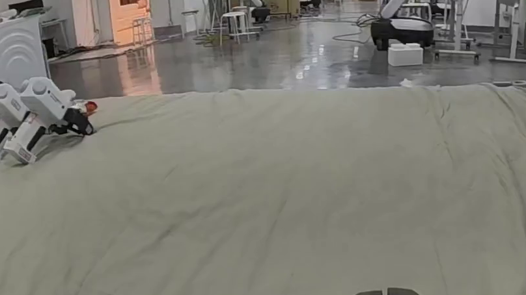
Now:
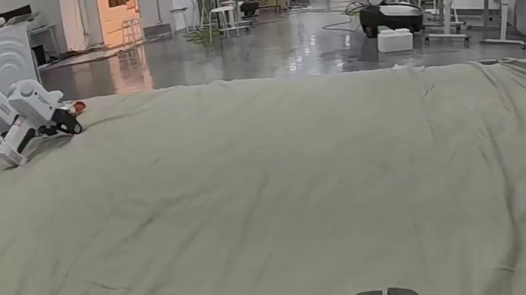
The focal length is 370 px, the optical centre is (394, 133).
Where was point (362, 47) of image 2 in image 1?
[372, 60]
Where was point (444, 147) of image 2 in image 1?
[463, 171]
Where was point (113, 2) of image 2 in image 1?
[125, 0]
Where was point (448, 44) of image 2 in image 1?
[457, 60]
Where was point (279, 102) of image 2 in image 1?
[296, 116]
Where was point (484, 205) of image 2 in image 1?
[503, 232]
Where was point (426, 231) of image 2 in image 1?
[447, 257]
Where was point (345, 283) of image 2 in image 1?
out of view
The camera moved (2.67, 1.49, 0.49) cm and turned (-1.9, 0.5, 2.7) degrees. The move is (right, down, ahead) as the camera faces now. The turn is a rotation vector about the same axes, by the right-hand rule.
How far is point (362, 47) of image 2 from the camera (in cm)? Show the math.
Same point in image 1: (372, 60)
Lens distortion: small
Without the rotation = (372, 60) rotated by (1.9, -0.5, -2.7) degrees = (365, 48)
Shift in x = 365 - 362 = 3 px, too small to triangulate
Depth by eye ~ 366.3 cm
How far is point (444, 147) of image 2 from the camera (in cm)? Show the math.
Same point in image 1: (463, 171)
Lens distortion: small
Without the rotation = (463, 171) rotated by (1.9, -0.5, -2.7) degrees = (461, 155)
Shift in x = 461 - 444 = 17 px
Pixels from centre = 461 - 394 = 67 px
Depth = (focal length * move right - pixels from centre * move ahead) / shift = (370 * 2.67 - 67 * 0.49) / 17 = (987.9 - 32.83) / 17 = 955.07 / 17 = 56.2 cm
